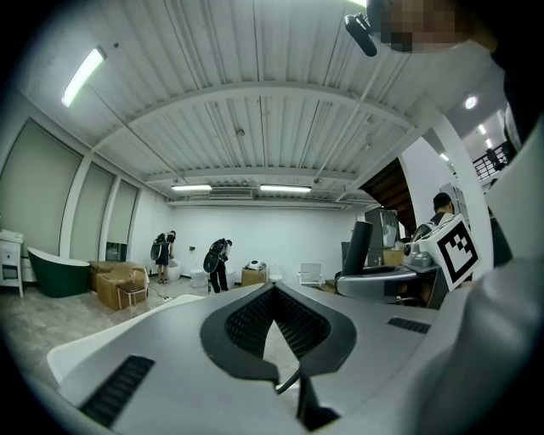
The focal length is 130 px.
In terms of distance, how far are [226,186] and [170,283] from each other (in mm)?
3160

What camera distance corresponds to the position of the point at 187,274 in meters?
3.59

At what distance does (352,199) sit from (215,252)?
4.08m

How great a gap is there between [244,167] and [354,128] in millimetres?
2205

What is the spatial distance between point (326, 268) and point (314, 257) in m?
0.55

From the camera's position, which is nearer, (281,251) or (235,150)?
(235,150)

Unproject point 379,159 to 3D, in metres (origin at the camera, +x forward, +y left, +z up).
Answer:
(1.790, -1.948, 1.091)

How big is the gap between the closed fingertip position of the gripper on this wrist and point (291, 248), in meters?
3.88

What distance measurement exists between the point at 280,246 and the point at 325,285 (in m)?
1.72

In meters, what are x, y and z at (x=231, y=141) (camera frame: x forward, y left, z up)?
(1.965, 0.681, 1.349)

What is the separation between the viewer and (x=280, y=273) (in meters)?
3.46

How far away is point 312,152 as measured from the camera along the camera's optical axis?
7.212 feet

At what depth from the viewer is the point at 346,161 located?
2.35 metres

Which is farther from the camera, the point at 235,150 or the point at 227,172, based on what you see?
the point at 227,172

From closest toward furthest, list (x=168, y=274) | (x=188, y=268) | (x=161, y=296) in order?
(x=161, y=296), (x=168, y=274), (x=188, y=268)

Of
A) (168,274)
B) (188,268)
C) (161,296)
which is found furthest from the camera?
(188,268)

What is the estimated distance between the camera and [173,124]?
143.5 cm

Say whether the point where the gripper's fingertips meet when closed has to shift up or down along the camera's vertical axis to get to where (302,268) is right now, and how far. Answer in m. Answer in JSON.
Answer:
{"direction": "down", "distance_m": 1.027}

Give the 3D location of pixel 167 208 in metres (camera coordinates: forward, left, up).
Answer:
(3.834, 3.651, 0.395)

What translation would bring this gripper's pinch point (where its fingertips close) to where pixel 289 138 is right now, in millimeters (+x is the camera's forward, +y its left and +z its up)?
(1793, -291, 1401)

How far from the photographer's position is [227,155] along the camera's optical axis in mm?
2284

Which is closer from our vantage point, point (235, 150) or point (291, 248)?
point (235, 150)

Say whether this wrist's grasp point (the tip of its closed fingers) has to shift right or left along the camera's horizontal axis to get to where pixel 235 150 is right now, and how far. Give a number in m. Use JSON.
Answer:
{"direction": "left", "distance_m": 0.668}

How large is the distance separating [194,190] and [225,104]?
9.949ft

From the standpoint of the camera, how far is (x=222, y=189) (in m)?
3.39

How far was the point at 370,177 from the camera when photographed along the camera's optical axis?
2.38m

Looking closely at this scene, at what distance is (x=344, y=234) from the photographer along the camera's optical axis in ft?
12.91
